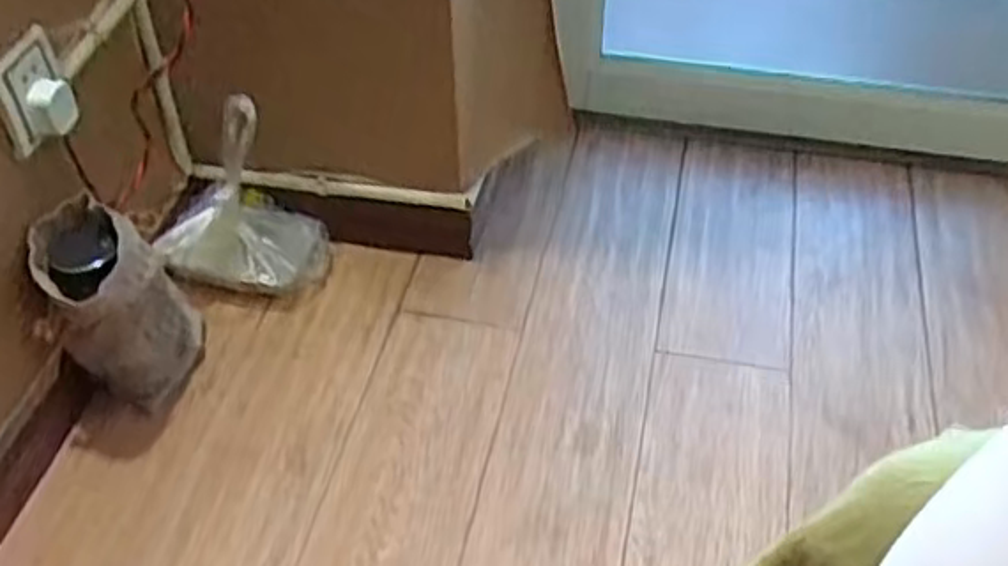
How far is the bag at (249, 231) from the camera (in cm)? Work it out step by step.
Opposite edges: (253, 102), (168, 269)
True size ≈ 20.4 cm
Size in pixels = sqrt((253 - 168)^2 + (269 - 102)^2) = 187 px
Focal length ≈ 1000 px
Depth = focal length * true size / size in pixels = 1000 * 20.4 / 187 = 109.1 cm
